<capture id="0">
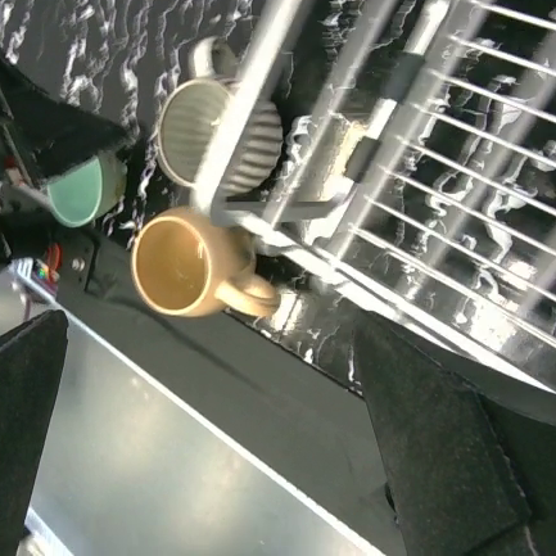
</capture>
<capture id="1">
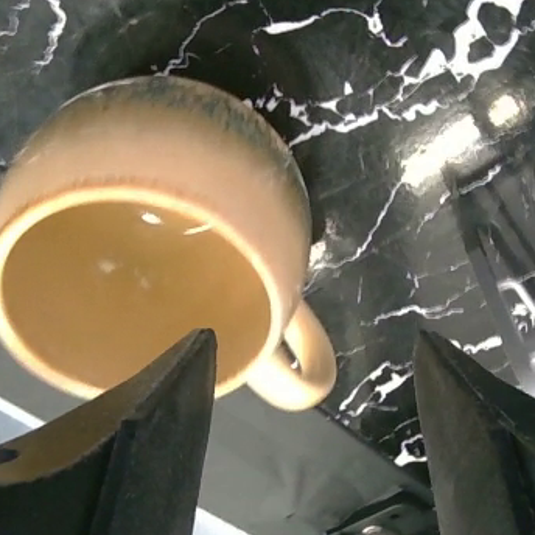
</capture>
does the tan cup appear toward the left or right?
left

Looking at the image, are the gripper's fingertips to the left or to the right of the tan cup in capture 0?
right

